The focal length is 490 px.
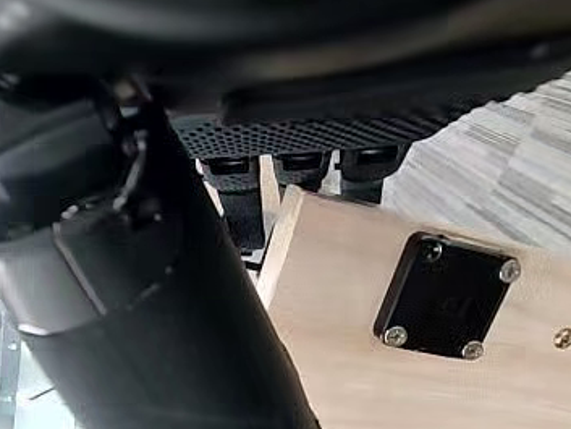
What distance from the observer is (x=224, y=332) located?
68 millimetres

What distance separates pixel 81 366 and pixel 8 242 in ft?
0.061

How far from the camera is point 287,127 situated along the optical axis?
83 millimetres

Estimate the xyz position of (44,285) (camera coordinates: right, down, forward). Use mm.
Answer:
(-30, 9, 58)

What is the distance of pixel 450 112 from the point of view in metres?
0.075

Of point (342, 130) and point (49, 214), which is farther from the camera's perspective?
point (342, 130)

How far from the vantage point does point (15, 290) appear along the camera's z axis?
0.058 meters

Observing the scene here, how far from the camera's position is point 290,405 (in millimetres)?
75

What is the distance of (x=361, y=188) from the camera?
0.150 m

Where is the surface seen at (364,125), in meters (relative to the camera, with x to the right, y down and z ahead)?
(0.012, -0.014, 0.081)

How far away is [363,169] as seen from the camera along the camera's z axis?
0.139 meters

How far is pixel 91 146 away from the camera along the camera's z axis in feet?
0.191

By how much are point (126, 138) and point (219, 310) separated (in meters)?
0.026

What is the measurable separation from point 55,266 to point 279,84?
3.4 centimetres

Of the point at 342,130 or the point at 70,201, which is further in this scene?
the point at 342,130

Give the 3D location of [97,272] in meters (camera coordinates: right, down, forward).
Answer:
(-0.023, 0.007, 0.058)

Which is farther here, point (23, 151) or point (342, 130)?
point (342, 130)

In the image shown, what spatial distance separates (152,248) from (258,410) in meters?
0.030

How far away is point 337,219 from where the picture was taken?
0.152 meters
